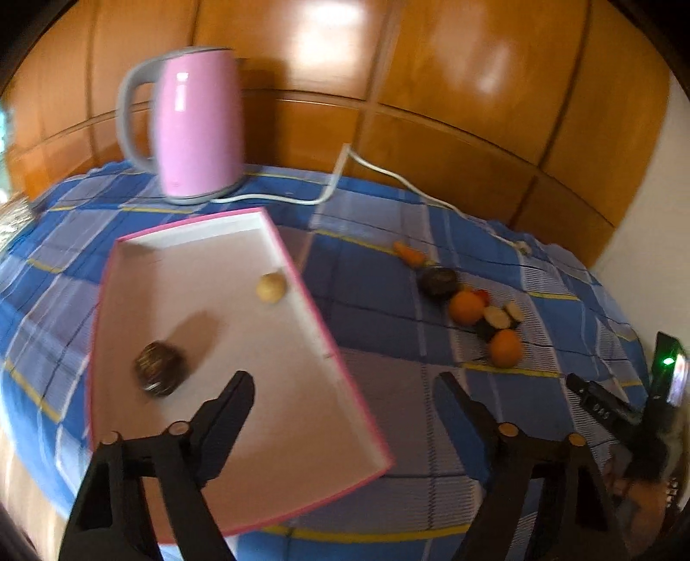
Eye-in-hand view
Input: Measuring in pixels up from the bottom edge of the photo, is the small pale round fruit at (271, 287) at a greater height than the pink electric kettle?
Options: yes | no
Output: no
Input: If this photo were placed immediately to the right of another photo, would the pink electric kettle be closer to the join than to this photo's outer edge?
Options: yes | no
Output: yes
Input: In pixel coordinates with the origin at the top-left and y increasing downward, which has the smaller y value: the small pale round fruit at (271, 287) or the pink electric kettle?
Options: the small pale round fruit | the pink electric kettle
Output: the pink electric kettle
